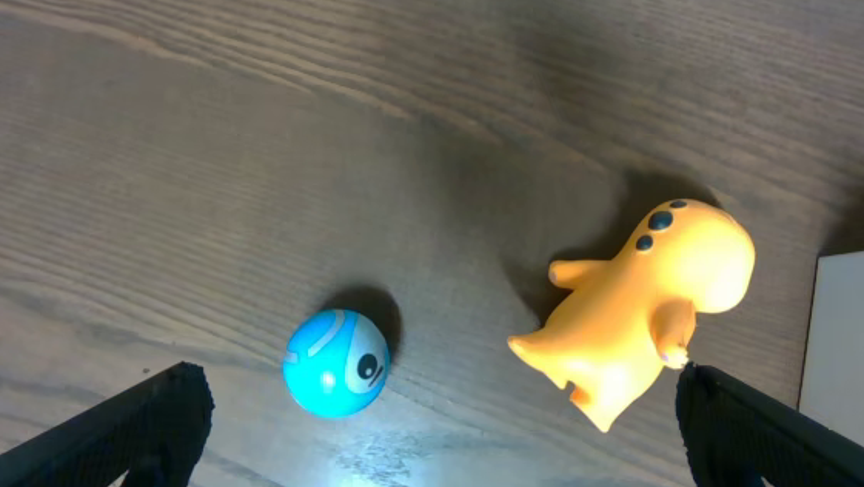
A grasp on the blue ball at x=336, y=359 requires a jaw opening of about 56mm.
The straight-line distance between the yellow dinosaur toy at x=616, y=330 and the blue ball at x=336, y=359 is 146mm.
